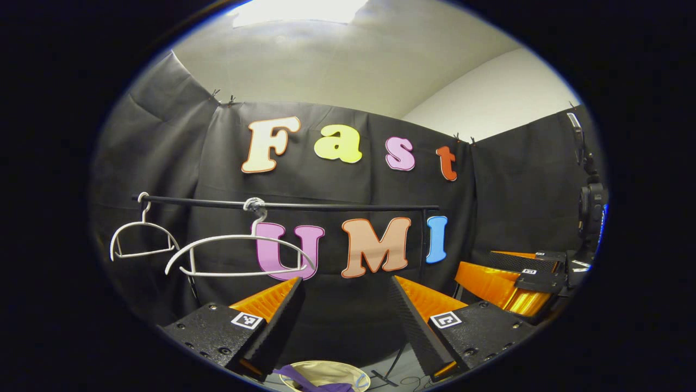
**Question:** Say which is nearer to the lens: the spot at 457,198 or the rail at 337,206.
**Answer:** the rail at 337,206

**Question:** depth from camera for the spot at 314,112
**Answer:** 817 millimeters

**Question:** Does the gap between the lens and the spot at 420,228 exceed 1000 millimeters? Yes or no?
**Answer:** no

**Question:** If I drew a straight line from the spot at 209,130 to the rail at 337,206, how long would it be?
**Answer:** 841 millimeters

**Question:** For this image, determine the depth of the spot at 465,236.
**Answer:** 738 millimeters

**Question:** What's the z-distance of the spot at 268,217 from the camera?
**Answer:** 635 millimeters

